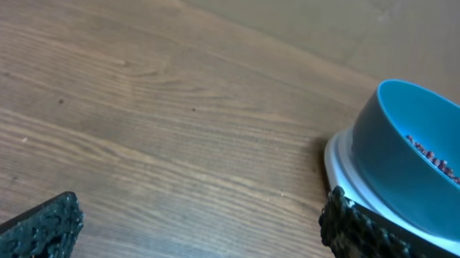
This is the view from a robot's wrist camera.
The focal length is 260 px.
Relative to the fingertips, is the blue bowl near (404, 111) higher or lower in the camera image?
higher
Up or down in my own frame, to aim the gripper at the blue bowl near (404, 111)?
down
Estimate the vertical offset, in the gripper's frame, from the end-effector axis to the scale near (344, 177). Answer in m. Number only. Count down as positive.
0.101
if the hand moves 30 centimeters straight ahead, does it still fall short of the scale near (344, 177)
nope
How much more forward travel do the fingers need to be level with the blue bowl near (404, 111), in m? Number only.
0.208
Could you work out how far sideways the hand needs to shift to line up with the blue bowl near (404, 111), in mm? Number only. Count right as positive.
238
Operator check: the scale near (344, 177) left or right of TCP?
right
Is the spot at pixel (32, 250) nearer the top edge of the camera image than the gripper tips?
nope
